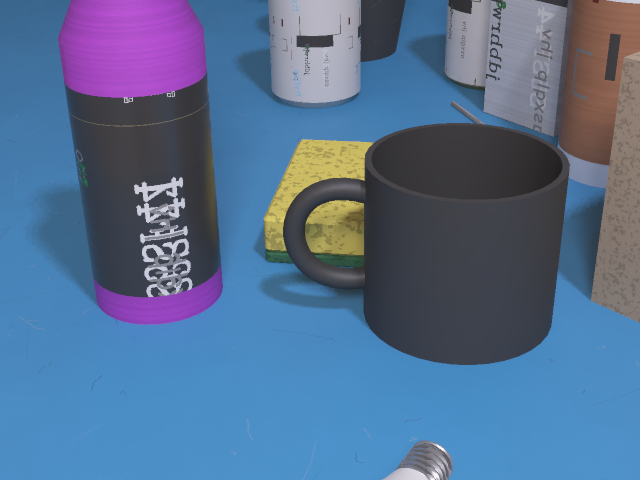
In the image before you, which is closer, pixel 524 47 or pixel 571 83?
pixel 571 83

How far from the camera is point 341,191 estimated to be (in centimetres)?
41.5

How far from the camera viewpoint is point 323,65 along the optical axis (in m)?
0.68

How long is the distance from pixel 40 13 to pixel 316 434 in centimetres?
72.0

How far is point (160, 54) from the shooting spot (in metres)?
0.39

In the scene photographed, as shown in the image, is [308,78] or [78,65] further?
[308,78]

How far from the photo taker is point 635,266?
429 millimetres

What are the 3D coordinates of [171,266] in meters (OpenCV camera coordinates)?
(-0.068, 0.012, 0.431)

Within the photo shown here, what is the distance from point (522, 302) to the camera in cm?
40.2

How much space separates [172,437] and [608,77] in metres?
0.33

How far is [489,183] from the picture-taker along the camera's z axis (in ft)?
1.50

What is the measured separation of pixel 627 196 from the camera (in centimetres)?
42.0

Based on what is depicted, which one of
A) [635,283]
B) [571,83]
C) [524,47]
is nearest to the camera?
[635,283]

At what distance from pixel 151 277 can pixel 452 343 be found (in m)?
0.14

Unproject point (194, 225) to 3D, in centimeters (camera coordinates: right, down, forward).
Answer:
(-5.7, -0.7, 43.0)

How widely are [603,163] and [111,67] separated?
309mm

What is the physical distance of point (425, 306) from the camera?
40.2cm
